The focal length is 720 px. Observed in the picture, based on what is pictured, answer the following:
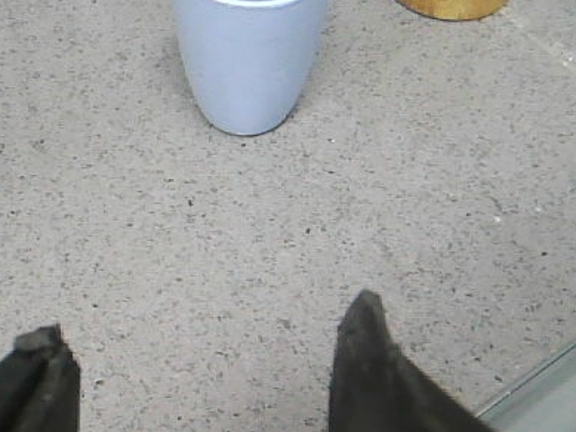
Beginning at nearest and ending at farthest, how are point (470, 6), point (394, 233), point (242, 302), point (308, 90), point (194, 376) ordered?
point (194, 376)
point (242, 302)
point (394, 233)
point (308, 90)
point (470, 6)

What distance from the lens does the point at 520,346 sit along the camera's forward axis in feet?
1.135

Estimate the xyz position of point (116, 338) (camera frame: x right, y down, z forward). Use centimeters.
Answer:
(-7.9, 5.7, 33.1)

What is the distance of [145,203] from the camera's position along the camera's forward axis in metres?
0.371

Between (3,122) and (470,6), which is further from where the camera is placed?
(470,6)

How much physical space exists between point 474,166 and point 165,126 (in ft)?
0.552

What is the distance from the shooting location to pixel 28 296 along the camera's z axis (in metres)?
0.338

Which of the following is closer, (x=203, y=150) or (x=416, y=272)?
(x=416, y=272)

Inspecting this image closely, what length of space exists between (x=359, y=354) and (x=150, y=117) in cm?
30.9

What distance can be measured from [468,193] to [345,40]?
12.2cm

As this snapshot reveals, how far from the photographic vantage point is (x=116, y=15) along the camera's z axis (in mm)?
441

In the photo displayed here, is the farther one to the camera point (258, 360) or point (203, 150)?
point (203, 150)

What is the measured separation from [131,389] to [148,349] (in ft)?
0.065

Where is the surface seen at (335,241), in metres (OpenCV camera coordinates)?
(0.024, 0.013, 0.367)

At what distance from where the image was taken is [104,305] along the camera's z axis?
0.339 m

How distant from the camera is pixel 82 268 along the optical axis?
1.142 feet

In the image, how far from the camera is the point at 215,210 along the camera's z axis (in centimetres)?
37.1

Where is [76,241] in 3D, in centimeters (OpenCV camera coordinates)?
(-10.6, 1.3, 35.6)

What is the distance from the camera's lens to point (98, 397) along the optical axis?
315 mm

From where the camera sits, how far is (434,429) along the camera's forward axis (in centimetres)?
8.8

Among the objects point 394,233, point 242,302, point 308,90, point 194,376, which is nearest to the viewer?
point 194,376

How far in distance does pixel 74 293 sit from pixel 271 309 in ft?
0.311

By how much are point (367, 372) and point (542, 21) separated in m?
0.404
